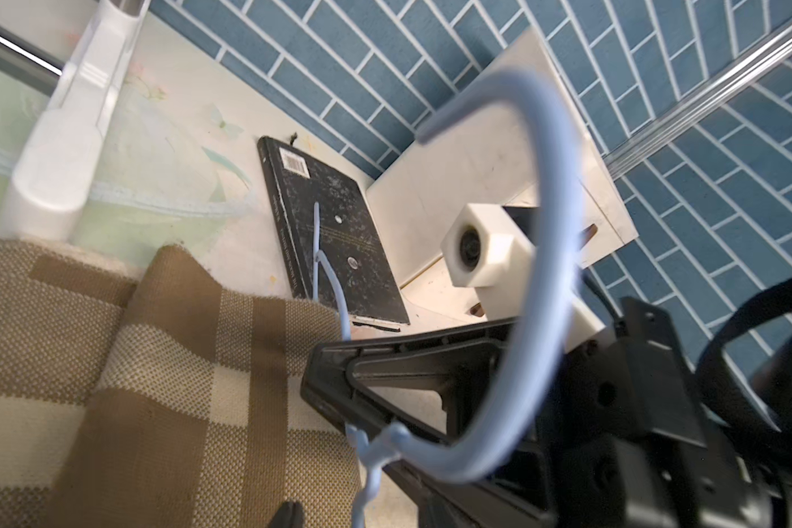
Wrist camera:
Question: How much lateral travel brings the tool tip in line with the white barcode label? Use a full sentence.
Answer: To be in line with the white barcode label, the fingertips should slide 73 millimetres left.

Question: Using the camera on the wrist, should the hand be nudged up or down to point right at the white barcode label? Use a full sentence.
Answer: To point straight at the white barcode label, the robot's hand shifts in its camera picture up.

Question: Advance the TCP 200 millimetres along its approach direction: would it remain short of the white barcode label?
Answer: yes

